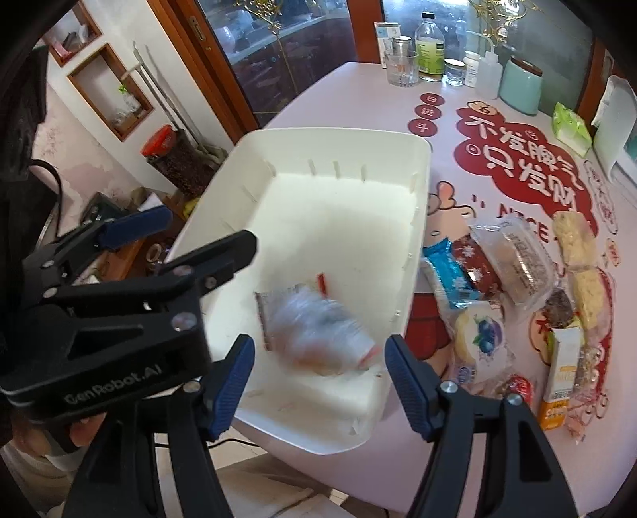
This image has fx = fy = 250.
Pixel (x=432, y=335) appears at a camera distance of 23 cm.
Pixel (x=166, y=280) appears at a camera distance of 7 cm.
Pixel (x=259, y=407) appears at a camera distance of 21 cm.
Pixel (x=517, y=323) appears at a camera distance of 21 cm.
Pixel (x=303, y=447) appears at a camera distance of 14 cm.
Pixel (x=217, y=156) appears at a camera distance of 128 cm.
